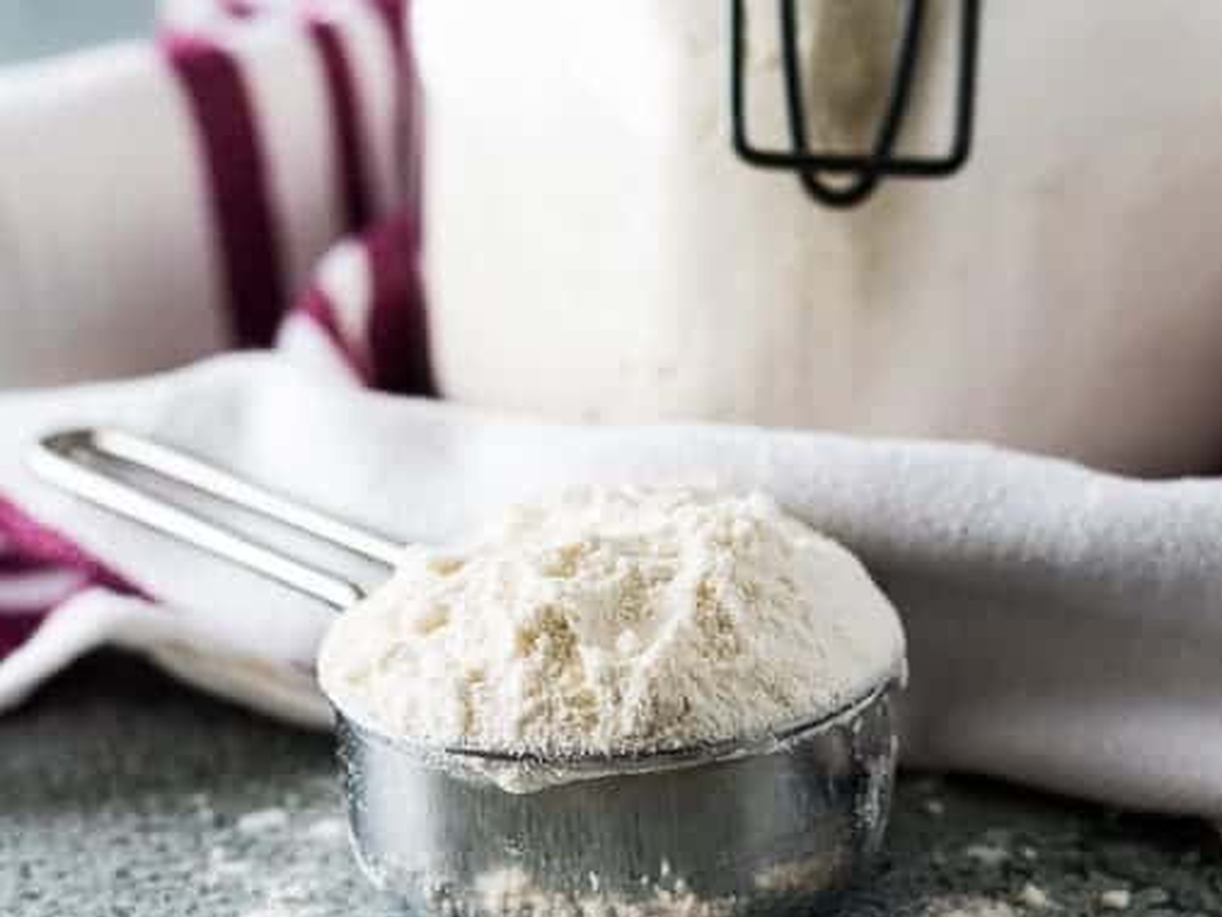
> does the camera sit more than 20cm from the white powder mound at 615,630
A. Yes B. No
A
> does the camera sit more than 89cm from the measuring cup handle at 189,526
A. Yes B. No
B
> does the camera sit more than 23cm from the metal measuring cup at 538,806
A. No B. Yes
B
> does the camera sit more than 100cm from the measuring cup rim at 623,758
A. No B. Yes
A
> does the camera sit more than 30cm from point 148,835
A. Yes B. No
A
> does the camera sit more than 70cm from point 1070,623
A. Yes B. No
B
